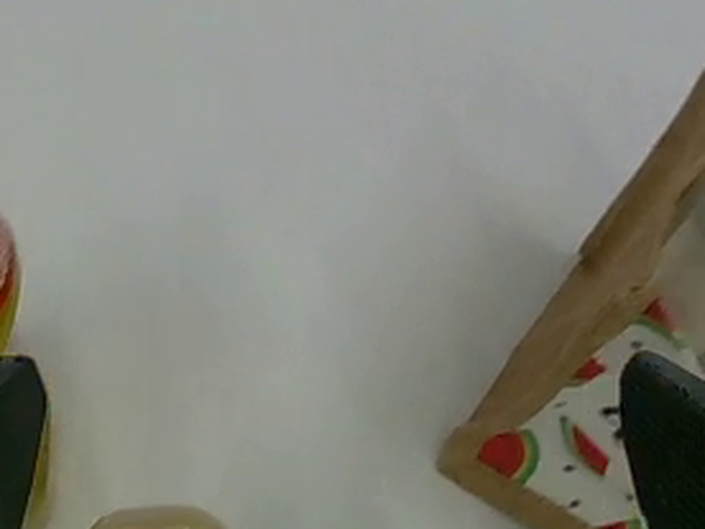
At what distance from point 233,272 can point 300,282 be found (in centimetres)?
3.0

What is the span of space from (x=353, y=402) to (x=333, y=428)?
1.5 cm

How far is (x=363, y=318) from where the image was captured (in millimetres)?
442

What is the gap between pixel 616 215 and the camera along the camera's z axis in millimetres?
428

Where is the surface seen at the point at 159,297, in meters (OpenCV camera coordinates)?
(-0.083, 0.014, 0.427)

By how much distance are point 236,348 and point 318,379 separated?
0.037 meters

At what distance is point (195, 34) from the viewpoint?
20.17 inches

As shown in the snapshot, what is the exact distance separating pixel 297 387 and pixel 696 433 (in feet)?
1.008

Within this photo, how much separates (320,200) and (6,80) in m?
0.163

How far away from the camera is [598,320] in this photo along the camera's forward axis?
0.999ft

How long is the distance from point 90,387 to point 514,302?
19.3 cm

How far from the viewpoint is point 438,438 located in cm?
41.8

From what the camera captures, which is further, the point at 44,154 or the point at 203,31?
the point at 203,31

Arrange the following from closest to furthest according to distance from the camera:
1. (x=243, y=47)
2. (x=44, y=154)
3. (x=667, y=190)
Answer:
(x=667, y=190), (x=44, y=154), (x=243, y=47)

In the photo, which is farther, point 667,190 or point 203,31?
point 203,31

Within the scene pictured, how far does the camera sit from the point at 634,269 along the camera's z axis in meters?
0.308

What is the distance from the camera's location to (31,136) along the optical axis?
0.458 metres

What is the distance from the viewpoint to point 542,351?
14.12 inches

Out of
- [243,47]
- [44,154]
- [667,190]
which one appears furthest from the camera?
[243,47]

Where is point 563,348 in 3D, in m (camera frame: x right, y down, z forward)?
(0.068, 0.027, 0.328)

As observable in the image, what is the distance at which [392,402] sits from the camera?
1.387ft

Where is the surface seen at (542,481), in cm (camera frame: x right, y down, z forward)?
(7.1, 8.1, 37.5)

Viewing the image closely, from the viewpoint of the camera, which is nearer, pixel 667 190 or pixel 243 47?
pixel 667 190
